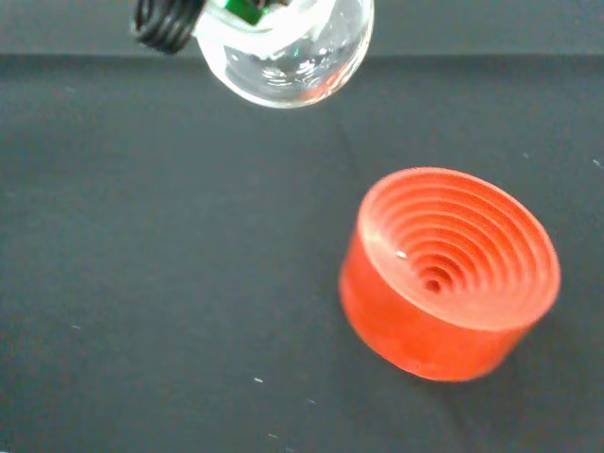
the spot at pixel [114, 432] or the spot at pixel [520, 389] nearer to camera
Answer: the spot at pixel [114, 432]
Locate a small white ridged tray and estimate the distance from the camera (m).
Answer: I don't see a small white ridged tray.
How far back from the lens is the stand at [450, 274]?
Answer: roughly 0.310 m
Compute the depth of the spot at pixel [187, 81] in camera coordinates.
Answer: roughly 0.389 m
